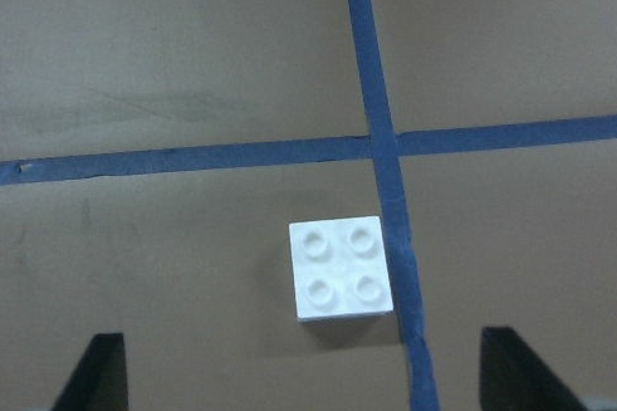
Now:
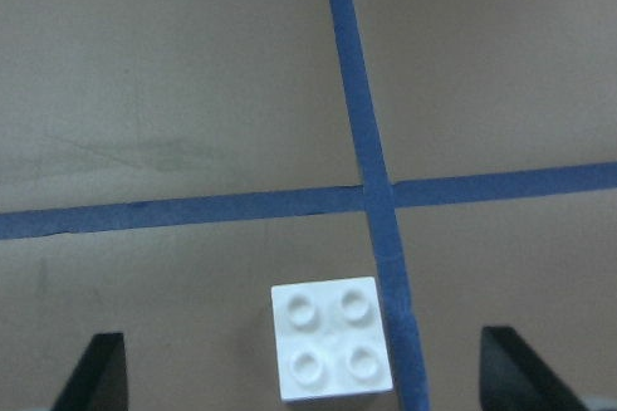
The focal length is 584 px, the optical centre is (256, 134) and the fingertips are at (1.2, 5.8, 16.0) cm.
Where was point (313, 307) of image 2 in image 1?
[325, 241]
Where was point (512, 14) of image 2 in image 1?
out of view
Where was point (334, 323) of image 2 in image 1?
[344, 255]
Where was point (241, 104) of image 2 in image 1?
[260, 61]
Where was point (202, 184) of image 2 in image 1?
[226, 133]
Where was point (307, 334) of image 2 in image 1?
[320, 264]
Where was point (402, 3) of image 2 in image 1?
out of view
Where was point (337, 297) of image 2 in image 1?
[346, 233]
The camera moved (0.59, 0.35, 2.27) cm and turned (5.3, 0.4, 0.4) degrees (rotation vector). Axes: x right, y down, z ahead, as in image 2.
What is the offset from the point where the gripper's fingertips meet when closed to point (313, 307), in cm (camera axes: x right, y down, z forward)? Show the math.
Match in image 1: (325, 241)
Lens distortion: small, but there's too little parallax to triangulate reliably
Depth ~ 17.4 cm
Right of the camera = (x - centre x) * depth / focal length = (313 - 256) * 17.4 / 584 = 1.7 cm
Down from the camera = (y - centre y) * depth / focal length = (307 - 134) * 17.4 / 584 = 5.2 cm
Offset = (right, down, depth) - fingertips = (1.7, 5.2, 17.4) - (1.2, 5.8, 16.0) = (0.5, -0.6, 1.4) cm
Would closing now pinch that exact spot? maybe
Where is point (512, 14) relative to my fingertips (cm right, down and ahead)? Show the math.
Match in image 1: out of view, so can't triangulate
Depth ~ 24.6 cm
Right of the camera = (x - centre x) * depth / focal length = (512 - 256) * 24.6 / 584 = 10.8 cm
Down from the camera = (y - centre y) * depth / focal length = (14 - 134) * 24.6 / 584 = -5.1 cm
Offset = (right, down, depth) - fingertips = (10.8, -5.1, 24.6) - (1.2, 5.8, 16.0) = (9.6, -10.9, 8.6) cm
Would closing now pinch that exact spot? no
